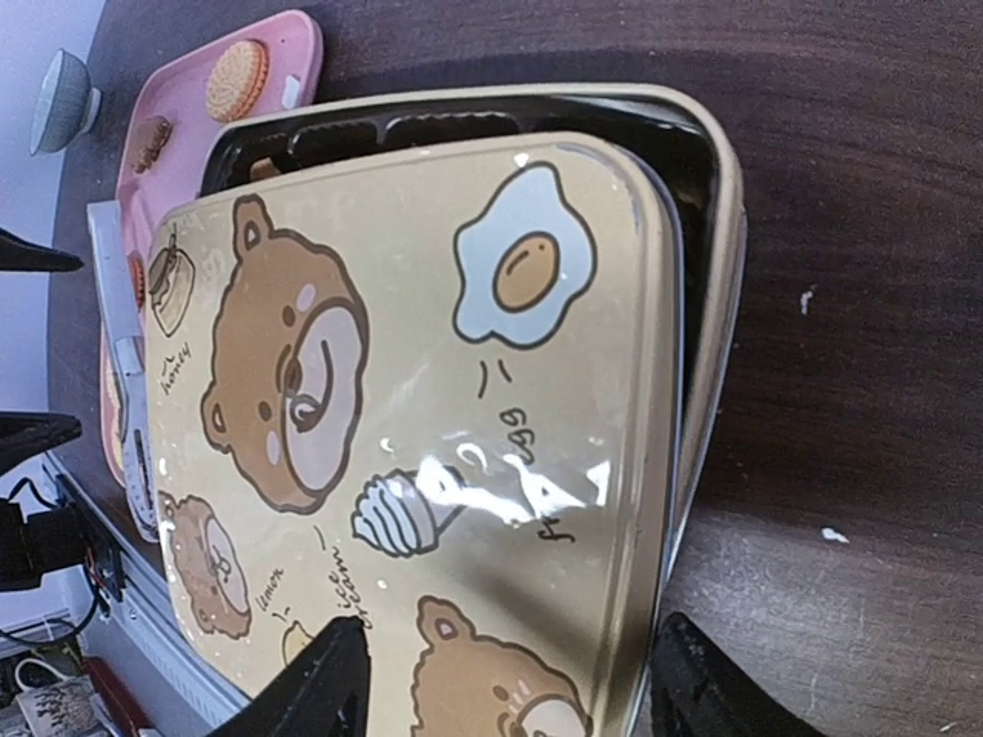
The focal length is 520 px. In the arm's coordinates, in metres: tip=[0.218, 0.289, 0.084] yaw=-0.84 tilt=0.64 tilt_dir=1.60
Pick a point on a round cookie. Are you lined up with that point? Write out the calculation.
Round cookie: pixel (237, 80)
Going straight down, the gripper lands at: (528, 625)
Offset right in the picture ≈ -0.185 m
Offset up in the picture ≈ 0.205 m
Picture right, in the arm's axes = (cos(yaw), sin(yaw)) = (cos(-0.84), sin(-0.84)) = (0.667, -0.745)
Picture up, in the arm's axes = (-sin(yaw), cos(yaw)) = (0.745, 0.667)
Move = offset right · picture right + offset up · picture up = -0.185 · (0.667, -0.745) + 0.205 · (0.745, 0.667) = (0.029, 0.275) m
Goal = tip + move = (0.218, 0.289) + (0.029, 0.275) = (0.247, 0.564) m
Length of the move = √(0.029² + 0.275²) = 0.277 m
Lined up (within 0.02 m)? 0.277 ≥ 0.02, so no
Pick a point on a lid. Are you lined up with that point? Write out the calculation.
Lid: pixel (415, 356)
Going straight down, the gripper lands at: (528, 625)
Offset right in the picture ≈ -0.025 m
Offset up in the picture ≈ 0.056 m
Picture right, in the arm's axes = (cos(yaw), sin(yaw)) = (cos(-0.84), sin(-0.84)) = (0.667, -0.745)
Picture up, in the arm's axes = (-sin(yaw), cos(yaw)) = (0.745, 0.667)
Move = offset right · picture right + offset up · picture up = -0.025 · (0.667, -0.745) + 0.056 · (0.745, 0.667) = (0.025, 0.056) m
Goal = tip + move = (0.218, 0.289) + (0.025, 0.056) = (0.243, 0.345) m
Length of the move = √(0.025² + 0.056²) = 0.061 m
Lined up (within 0.02 m)? 0.061 ≥ 0.02, so no
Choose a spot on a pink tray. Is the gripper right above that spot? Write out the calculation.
Pink tray: pixel (172, 92)
Going straight down, the gripper lands at: (528, 625)
Offset right in the picture ≈ -0.295 m
Offset up in the picture ≈ 0.248 m
Picture right, in the arm's axes = (cos(yaw), sin(yaw)) = (cos(-0.84), sin(-0.84)) = (0.667, -0.745)
Picture up, in the arm's axes = (-sin(yaw), cos(yaw)) = (0.745, 0.667)
Move = offset right · picture right + offset up · picture up = -0.295 · (0.667, -0.745) + 0.248 · (0.745, 0.667) = (-0.012, 0.385) m
Goal = tip + move = (0.218, 0.289) + (-0.012, 0.385) = (0.206, 0.674) m
Length of the move = √((-0.012)² + 0.385²) = 0.385 m
Lined up (within 0.02 m)? 0.385 ≥ 0.02, so no
